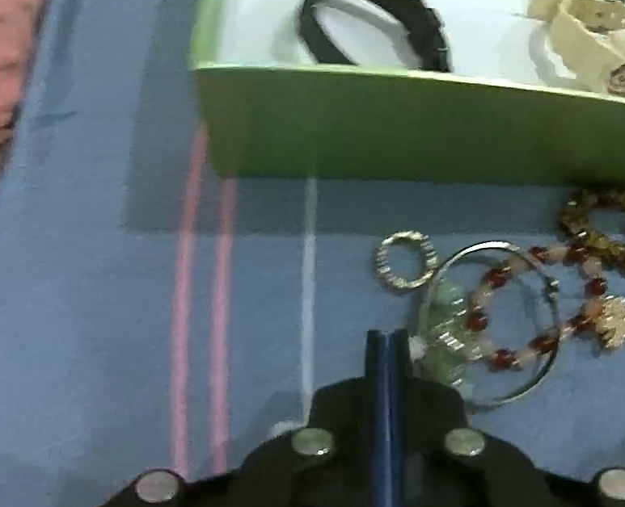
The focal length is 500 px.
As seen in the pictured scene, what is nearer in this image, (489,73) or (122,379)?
(122,379)

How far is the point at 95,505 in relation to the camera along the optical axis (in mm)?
152

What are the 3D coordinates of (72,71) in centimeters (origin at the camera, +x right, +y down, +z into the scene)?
(-10.8, -7.7, 19.1)

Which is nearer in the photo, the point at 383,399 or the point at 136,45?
the point at 383,399

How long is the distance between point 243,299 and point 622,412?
6.38 inches

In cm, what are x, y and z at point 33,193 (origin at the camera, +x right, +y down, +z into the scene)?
(-11.3, -2.2, 17.7)

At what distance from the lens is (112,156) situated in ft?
0.606

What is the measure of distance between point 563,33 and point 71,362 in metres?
0.253

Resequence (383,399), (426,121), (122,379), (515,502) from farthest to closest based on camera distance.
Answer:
1. (122,379)
2. (426,121)
3. (383,399)
4. (515,502)

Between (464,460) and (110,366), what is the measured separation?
0.134 m

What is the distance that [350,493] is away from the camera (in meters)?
0.073

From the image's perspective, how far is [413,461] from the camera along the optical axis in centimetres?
7.9

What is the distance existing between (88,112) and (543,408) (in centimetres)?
21.9

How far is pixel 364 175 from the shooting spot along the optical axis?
18.7 centimetres

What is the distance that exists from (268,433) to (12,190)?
0.450ft

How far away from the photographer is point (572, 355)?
7.05 inches

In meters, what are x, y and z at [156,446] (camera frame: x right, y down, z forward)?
(-0.056, 0.068, 0.161)

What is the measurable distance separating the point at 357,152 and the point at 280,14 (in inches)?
3.42

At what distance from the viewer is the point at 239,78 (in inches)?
4.78

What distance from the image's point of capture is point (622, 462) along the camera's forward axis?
0.553 ft

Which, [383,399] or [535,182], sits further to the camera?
[535,182]

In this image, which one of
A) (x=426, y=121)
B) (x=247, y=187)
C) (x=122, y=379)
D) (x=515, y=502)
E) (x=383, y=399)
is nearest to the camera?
(x=515, y=502)

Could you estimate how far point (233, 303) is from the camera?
17.5 centimetres
